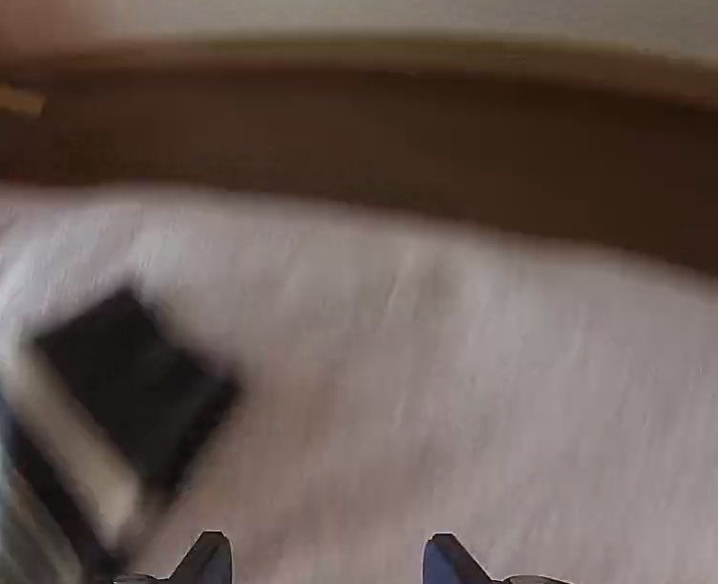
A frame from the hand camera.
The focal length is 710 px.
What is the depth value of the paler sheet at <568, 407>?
Somewhere near 0.239 meters.
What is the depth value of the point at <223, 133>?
Somewhere near 1.308 meters.
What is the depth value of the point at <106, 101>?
Somewhere near 1.497 meters.
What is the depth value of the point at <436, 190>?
Somewhere near 1.083 meters.
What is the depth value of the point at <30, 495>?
Somewhere near 0.261 meters.
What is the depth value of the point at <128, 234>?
Somewhere near 0.347 meters.
